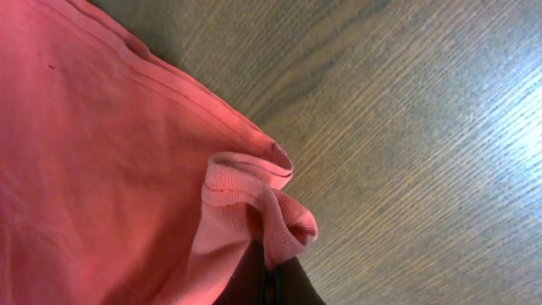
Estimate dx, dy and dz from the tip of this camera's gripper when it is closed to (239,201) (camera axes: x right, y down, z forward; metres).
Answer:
(-0.014, -0.011, 0.040)

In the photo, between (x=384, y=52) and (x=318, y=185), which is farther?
(x=318, y=185)

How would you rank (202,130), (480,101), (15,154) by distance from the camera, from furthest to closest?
(15,154)
(202,130)
(480,101)

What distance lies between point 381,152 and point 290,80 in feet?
0.200

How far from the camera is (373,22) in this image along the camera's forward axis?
5.16 inches

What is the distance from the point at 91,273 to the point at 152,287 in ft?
0.189

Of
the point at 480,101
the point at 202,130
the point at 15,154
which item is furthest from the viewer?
the point at 15,154

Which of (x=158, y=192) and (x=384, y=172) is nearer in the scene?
(x=384, y=172)

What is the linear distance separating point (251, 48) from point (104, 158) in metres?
0.126

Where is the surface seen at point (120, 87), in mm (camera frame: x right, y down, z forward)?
(-93, -40, 171)

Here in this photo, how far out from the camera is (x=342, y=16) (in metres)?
0.134

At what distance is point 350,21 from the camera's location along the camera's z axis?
13.3cm

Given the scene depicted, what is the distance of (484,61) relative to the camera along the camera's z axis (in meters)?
0.124

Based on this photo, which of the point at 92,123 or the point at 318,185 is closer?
the point at 318,185

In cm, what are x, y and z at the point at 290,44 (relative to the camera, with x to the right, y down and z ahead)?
(1.1, -5.6, 14.3)

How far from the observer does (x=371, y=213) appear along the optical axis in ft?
0.501

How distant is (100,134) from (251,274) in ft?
0.544

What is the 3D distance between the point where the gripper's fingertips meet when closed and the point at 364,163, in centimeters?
7.9

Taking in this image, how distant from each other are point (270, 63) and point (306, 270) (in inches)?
4.97

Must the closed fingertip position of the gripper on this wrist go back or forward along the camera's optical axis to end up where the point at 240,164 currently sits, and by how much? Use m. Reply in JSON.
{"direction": "forward", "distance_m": 0.063}

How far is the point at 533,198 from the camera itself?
0.131 metres

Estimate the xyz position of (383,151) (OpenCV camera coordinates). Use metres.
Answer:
(0.060, 0.000, 0.143)

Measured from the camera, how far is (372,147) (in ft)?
0.474

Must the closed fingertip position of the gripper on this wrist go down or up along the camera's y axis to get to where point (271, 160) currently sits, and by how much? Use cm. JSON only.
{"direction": "up", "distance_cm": 3.0}

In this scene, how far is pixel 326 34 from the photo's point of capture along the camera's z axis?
0.138 metres

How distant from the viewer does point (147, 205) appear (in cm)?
18.7
